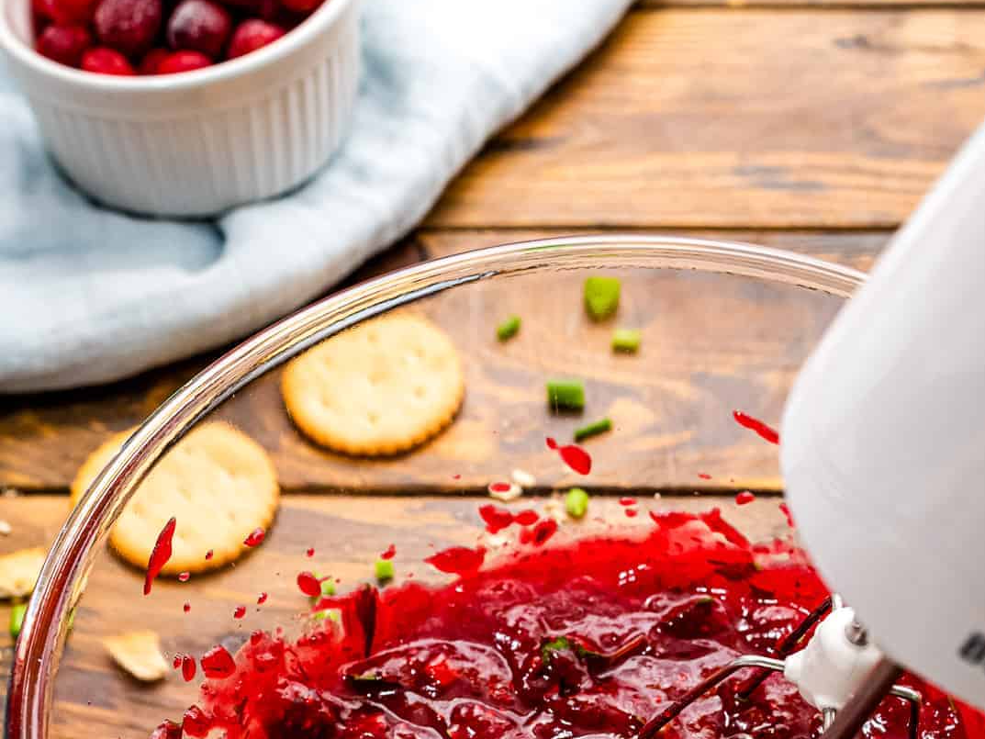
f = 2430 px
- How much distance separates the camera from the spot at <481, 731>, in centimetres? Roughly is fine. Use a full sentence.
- The depth of the spot at <481, 731> is 55 cm.
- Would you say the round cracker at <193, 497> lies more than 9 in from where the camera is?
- yes
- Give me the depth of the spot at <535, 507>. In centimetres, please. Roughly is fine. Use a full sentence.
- Looking through the camera, the spot at <535, 507> is about 60 cm away.
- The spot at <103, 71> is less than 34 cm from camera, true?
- no
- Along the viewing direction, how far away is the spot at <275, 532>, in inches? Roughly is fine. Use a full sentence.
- The spot at <275, 532> sits 22 in from the camera.
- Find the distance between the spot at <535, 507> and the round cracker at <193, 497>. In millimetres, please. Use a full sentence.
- The distance from the spot at <535, 507> to the round cracker at <193, 497> is 92 mm.
